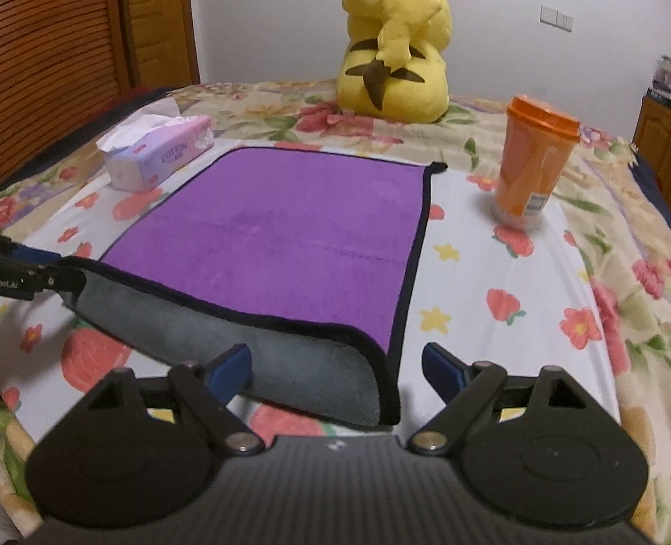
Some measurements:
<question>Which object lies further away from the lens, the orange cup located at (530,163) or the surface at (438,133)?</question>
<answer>surface at (438,133)</answer>
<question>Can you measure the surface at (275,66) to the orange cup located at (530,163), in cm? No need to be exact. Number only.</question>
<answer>169</answer>
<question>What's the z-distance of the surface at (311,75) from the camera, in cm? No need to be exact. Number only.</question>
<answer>148</answer>
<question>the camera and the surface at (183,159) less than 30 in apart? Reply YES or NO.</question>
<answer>YES</answer>
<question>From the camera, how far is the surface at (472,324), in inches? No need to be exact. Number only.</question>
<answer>9</answer>
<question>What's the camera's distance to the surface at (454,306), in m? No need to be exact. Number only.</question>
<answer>0.23</answer>
